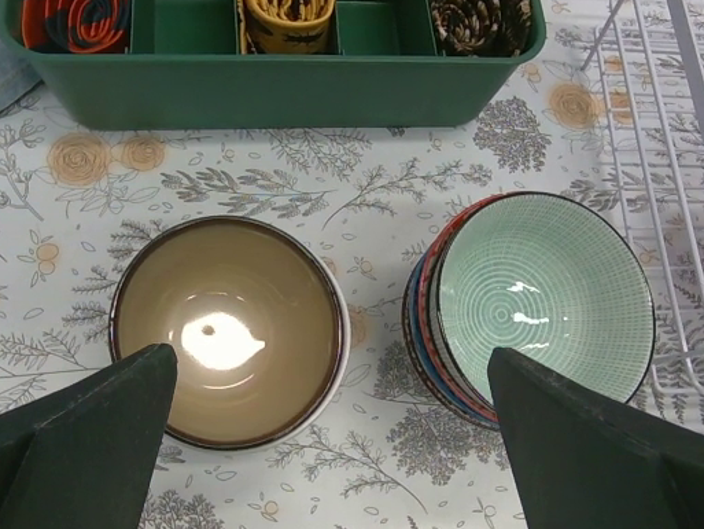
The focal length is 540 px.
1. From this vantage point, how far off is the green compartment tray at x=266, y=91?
32.6 cm.
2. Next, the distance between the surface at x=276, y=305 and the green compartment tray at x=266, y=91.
12.9 cm.
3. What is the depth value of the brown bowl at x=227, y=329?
30.0 cm.
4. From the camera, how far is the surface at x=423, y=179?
38.1 cm.
